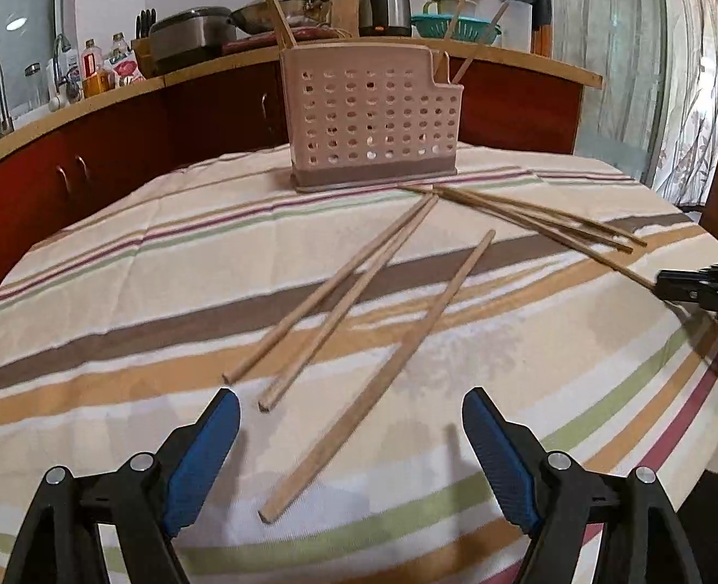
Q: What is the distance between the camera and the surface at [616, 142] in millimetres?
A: 1157mm
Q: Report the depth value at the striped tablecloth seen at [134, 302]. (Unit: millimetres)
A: 197mm
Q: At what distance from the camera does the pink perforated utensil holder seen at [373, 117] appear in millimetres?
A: 287mm
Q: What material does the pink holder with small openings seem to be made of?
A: Plastic
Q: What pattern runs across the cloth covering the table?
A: Multicoloured stripes
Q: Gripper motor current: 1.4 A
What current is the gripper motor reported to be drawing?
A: 1.4 A
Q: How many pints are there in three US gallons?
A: There are 24 pints in three US gallons.
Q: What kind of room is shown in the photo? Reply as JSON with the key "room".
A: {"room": "kitchen"}
